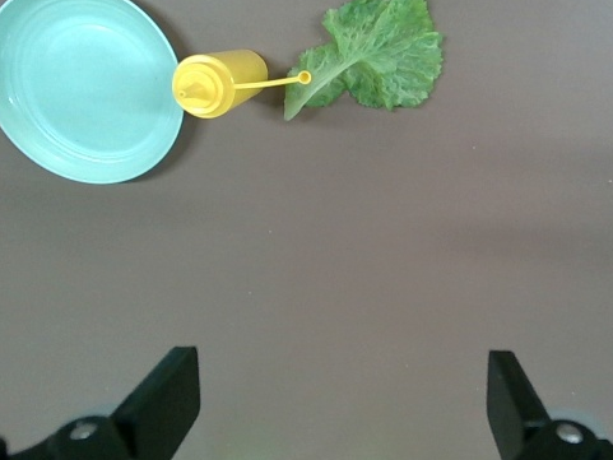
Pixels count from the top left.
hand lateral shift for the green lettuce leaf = 0.015 m to the right.
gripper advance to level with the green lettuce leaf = 0.336 m.
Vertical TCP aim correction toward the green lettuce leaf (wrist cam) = Up.
